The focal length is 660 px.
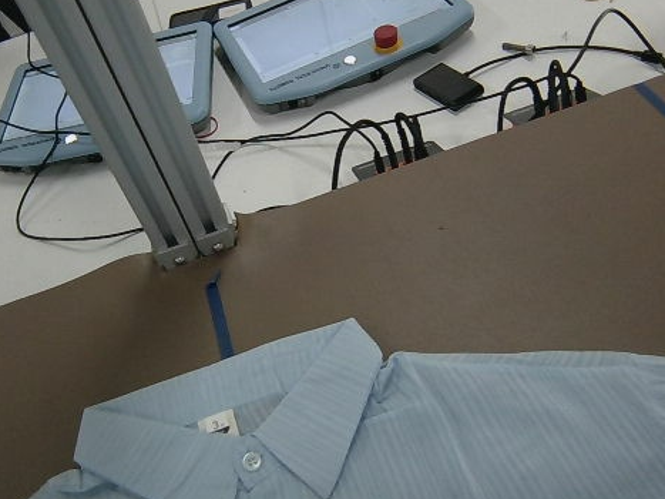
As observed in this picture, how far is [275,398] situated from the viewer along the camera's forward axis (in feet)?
1.45

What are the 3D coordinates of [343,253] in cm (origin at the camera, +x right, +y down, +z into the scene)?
(0.9, 0.3, 51.7)

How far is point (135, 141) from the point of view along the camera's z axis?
43.7cm

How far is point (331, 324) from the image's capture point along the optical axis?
1.561ft

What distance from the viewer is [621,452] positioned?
387mm

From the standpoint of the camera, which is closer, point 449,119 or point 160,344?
point 160,344

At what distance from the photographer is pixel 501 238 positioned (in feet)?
1.65

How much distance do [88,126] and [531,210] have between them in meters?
0.33

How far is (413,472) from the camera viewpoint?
1.301 ft

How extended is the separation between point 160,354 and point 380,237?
19.2cm

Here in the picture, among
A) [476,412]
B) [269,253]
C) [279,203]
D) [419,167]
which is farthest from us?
[279,203]

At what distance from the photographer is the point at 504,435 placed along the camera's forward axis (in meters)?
0.40

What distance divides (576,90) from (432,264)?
31.1cm

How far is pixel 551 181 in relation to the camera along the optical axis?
532 mm

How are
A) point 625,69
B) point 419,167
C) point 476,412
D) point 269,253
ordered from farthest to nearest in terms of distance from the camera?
1. point 625,69
2. point 419,167
3. point 269,253
4. point 476,412

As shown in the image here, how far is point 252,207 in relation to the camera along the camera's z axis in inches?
28.23

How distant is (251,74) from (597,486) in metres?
0.62

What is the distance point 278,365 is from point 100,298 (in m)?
0.17

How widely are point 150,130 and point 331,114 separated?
15.26 inches

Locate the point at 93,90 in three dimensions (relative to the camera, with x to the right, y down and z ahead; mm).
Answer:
(-151, -100, 407)

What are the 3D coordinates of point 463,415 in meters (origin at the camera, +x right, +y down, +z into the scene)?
(0.081, 0.103, 0.415)

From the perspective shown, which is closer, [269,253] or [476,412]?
[476,412]

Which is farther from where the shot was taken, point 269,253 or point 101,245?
point 101,245
